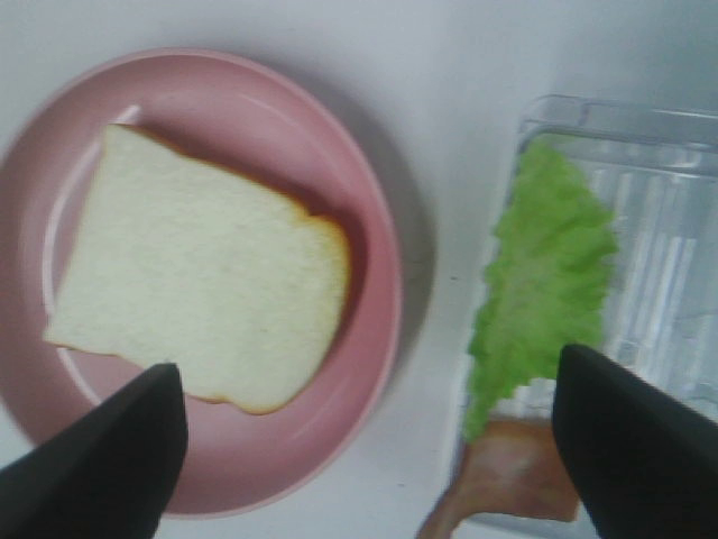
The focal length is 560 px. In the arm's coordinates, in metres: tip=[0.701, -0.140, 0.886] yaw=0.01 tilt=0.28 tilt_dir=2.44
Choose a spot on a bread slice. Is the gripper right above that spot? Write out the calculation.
Bread slice: pixel (200, 270)
Where the gripper would land: (418, 263)
Error right in the picture ≈ -0.093 m
Error up in the picture ≈ -0.001 m
Picture right, in the arm's axes = (cos(yaw), sin(yaw)) = (cos(0.01), sin(0.01)) = (1.000, 0.010)
Picture up, in the arm's axes = (-sin(yaw), cos(yaw)) = (-0.010, 1.000)
Move = error right × picture right + error up × picture up = -0.093 × (1.000, 0.010) + (-0.001) × (-0.010, 1.000) = (-0.093, -0.002) m
New position = tip + move = (0.701, -0.140) + (-0.093, -0.002) = (0.608, -0.142) m
Length of the move = √((-0.093)² + (-0.002)²) = 0.093 m
Lined up (within 0.02 m)? 0.093 ≥ 0.02, so no
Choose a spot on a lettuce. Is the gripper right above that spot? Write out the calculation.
Lettuce: pixel (546, 277)
Where the gripper would land: (418, 263)
Error right in the picture ≈ 0.055 m
Error up in the picture ≈ -0.002 m
Picture right, in the arm's axes = (cos(yaw), sin(yaw)) = (cos(0.01), sin(0.01)) = (1.000, 0.010)
Picture up, in the arm's axes = (-sin(yaw), cos(yaw)) = (-0.010, 1.000)
Move = error right × picture right + error up × picture up = 0.055 × (1.000, 0.010) + (-0.002) × (-0.010, 1.000) = (0.055, -0.001) m
New position = tip + move = (0.701, -0.140) + (0.055, -0.001) = (0.756, -0.141) m
Length of the move = √(0.055² + (-0.001)²) = 0.055 m
Lined up (within 0.02 m)? 0.055 ≥ 0.02, so no
